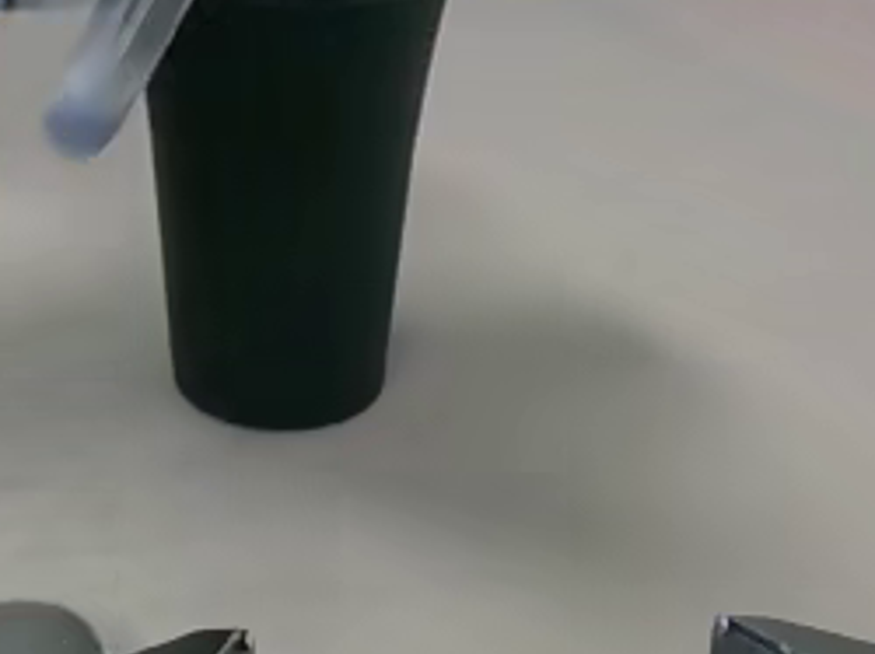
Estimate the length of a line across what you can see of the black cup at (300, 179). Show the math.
Actual size: about 6.2 cm
Edges: (154, 154), (406, 197)
Size in the image = sqrt((406 - 154)^2 + (197 - 154)^2) = 256 px
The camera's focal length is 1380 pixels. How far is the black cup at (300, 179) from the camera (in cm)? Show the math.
Depth = focal length * actual size / size in the image = 1380 * 6.2 / 256 = 33.4 cm
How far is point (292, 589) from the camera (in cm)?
29.7
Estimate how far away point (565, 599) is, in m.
0.303
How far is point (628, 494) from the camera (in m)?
0.340
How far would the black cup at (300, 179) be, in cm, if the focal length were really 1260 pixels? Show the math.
Depth = focal length * actual size / size in the image = 1260 * 6.2 / 256 = 30.5 cm
